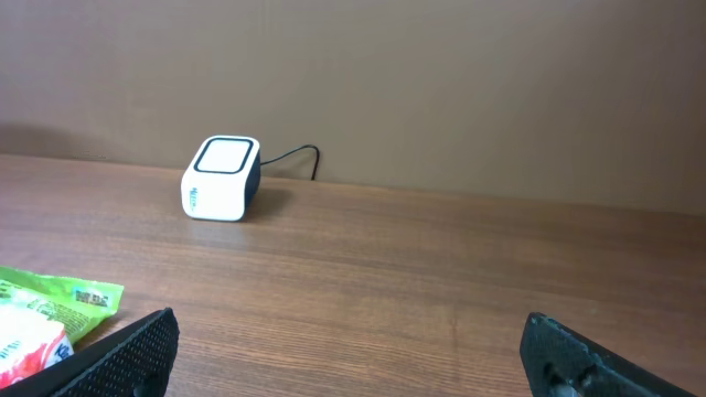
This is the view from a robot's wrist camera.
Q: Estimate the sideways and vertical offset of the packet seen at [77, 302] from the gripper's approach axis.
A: 24.7 centimetres to the left; 14.9 centimetres down
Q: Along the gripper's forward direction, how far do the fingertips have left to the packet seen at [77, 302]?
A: Approx. 17.8 centimetres
